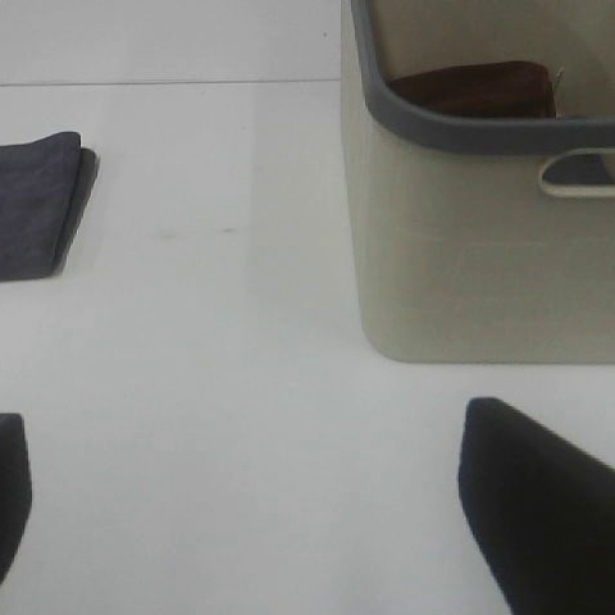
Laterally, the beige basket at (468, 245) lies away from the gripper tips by 13 cm to the right.
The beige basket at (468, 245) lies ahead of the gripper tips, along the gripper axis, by 22 cm.
